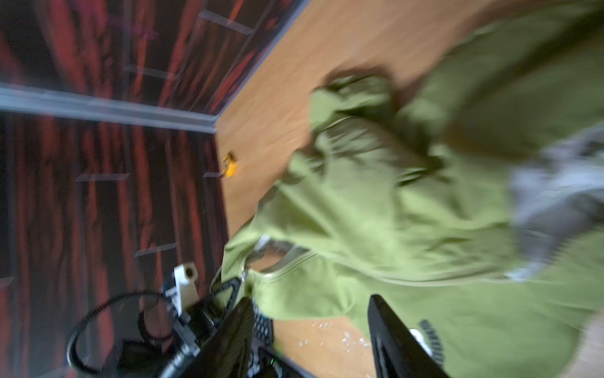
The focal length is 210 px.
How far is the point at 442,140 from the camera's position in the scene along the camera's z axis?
154 mm

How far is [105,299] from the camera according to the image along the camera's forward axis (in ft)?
1.940

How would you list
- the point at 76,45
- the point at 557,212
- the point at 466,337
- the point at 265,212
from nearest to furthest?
the point at 557,212
the point at 466,337
the point at 265,212
the point at 76,45

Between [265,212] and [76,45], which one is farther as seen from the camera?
[76,45]

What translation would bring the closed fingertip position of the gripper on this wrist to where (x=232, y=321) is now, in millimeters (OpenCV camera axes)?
(-26, -5, -18)

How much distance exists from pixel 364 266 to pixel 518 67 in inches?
8.34

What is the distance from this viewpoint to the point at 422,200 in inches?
6.26

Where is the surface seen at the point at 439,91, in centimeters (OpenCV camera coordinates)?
(11.9, -8.1, 19.0)

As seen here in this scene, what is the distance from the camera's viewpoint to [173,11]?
0.407m

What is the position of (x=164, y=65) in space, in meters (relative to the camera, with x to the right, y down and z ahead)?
(-0.364, -0.289, 0.533)

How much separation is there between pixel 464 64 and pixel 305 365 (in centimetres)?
58.7

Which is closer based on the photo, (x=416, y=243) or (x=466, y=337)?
(x=416, y=243)

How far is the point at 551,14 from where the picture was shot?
0.544 ft

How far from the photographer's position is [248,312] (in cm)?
8.7

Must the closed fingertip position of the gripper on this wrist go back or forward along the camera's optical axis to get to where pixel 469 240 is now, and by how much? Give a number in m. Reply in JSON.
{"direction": "forward", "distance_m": 0.055}

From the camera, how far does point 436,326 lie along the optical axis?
22.9cm

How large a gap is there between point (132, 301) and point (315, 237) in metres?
0.689

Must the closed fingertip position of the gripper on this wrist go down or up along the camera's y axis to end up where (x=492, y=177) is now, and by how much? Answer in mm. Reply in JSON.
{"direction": "up", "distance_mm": 56}

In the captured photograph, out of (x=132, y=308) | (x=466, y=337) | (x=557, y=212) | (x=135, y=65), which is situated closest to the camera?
(x=557, y=212)

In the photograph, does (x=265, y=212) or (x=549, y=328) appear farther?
(x=265, y=212)

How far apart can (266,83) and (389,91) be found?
347mm

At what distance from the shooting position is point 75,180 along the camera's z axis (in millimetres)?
594

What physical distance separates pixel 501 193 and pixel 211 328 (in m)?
0.422

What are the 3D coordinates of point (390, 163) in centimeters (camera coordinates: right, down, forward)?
(7.3, -1.9, 18.6)

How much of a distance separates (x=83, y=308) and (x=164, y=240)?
23.2 cm

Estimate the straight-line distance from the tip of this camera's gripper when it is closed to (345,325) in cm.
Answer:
35.5

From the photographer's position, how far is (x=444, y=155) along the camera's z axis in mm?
149
